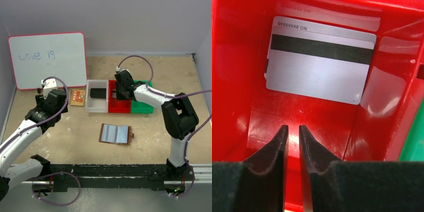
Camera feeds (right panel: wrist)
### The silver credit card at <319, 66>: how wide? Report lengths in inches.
Maybe 2.4in.

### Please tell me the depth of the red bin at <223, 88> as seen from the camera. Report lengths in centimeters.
Roughly 12.1cm.

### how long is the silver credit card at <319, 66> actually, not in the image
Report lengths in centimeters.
About 8.6cm, I think.

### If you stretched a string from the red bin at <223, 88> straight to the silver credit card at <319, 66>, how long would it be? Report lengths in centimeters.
Straight line: 8.2cm.

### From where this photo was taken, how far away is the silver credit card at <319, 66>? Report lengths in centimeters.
Close to 16.4cm.

